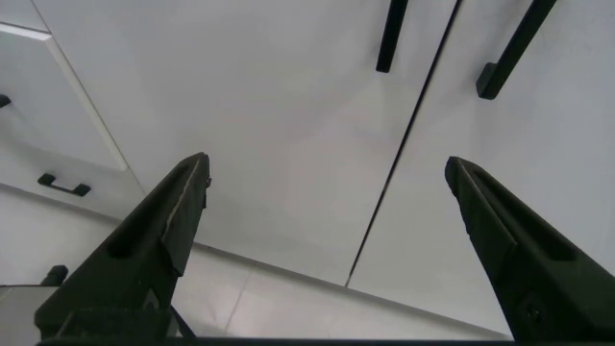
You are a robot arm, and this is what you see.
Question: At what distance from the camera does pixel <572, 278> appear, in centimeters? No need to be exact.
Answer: It's 7 cm away.

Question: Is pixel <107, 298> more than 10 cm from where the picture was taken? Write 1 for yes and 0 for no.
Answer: 0

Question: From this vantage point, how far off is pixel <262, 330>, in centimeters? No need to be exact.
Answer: Roughly 65 cm from the viewpoint.

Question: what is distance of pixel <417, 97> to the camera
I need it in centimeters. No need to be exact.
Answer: Approximately 29 cm.

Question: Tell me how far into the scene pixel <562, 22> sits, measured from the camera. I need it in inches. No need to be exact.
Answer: Roughly 9 in from the viewpoint.

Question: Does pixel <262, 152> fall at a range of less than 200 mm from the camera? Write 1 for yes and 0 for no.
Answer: 0

